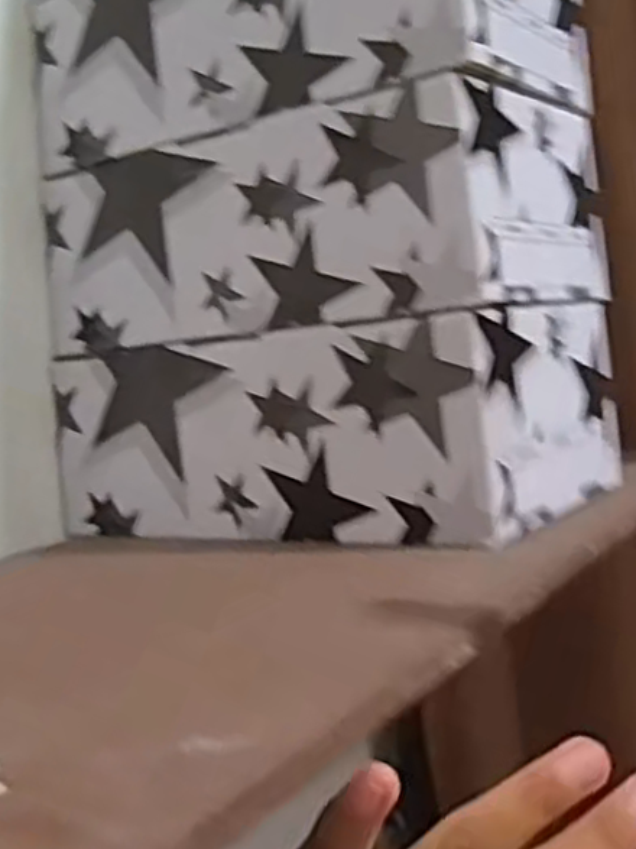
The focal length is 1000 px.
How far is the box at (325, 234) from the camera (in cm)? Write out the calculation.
Endpoints: (45, 242), (594, 183)
Actual span ~ 30.0 cm
Apparent span = sqrt((594 - 45)**2 + (242 - 183)**2) = 552 px
Distance = focal length * actual span / apparent span = 1000 * 30.0 / 552 = 54.3 cm
